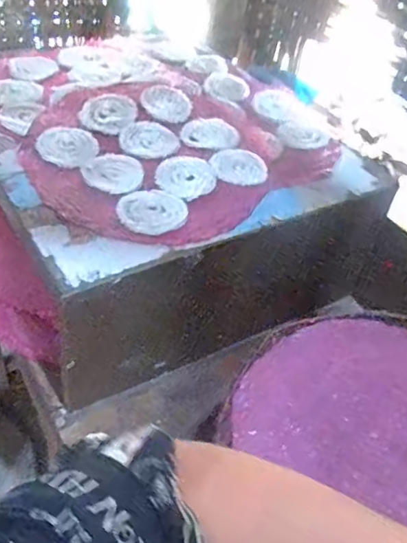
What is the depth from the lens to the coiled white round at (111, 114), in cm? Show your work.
Edge pixels: (77, 113), (138, 113)
Real size across the view ~ 9.2 cm
Size in pixels = 138 - 77 = 61 px
Focal length ~ 540 px
Distance from the camera = focal length * real size / size in pixels = 540 * 9.2 / 61 = 81.4 cm
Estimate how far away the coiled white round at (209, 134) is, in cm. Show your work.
Edge pixels: (180, 130), (240, 138)
Real size across the view ~ 9.0 cm
Size in pixels = sqrt((240 - 180)**2 + (138 - 130)**2) = 61 px
Distance from the camera = focal length * real size / size in pixels = 540 * 9.0 / 61 = 79.7 cm
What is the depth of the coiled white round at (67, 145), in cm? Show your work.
Edge pixels: (34, 145), (99, 150)
Real size across the view ~ 9.2 cm
Size in pixels = sqrt((99 - 34)**2 + (150 - 145)**2) = 65 px
Distance from the camera = focal length * real size / size in pixels = 540 * 9.2 / 65 = 76.4 cm
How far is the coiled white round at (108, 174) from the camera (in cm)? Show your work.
Edge pixels: (80, 169), (143, 177)
Real size across the view ~ 8.7 cm
Size in pixels = sqrt((143 - 80)**2 + (177 - 169)**2) = 64 px
Distance from the camera = focal length * real size / size in pixels = 540 * 8.7 / 64 = 73.4 cm
